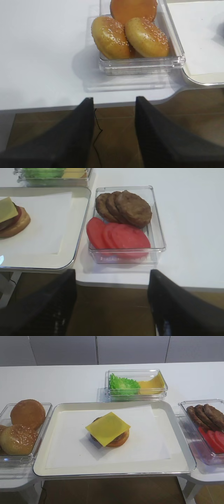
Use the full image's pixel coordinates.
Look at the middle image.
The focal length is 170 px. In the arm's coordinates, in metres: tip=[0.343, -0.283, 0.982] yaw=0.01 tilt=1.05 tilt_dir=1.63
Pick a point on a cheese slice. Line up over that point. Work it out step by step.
Cheese slice: at (6, 209)
Going straight down, the gripper lands at: (121, 334)
Error right in the picture ≈ -0.242 m
Error up in the picture ≈ 0.241 m
Picture right, in the arm's axes = (cos(yaw), sin(yaw)) = (cos(0.01), sin(0.01)) = (1.000, 0.010)
Picture up, in the arm's axes = (-sin(yaw), cos(yaw)) = (-0.010, 1.000)
Move = error right · picture right + error up · picture up = -0.242 · (1.000, 0.010) + 0.241 · (-0.010, 1.000) = (-0.244, 0.239) m
Goal = tip + move = (0.343, -0.283) + (-0.244, 0.239) = (0.099, -0.044) m
Distance to move = √((-0.244)² + 0.239²) = 0.342 m
Lined up to begin with (within 0.02 m)? 0.342 ≥ 0.02, so no
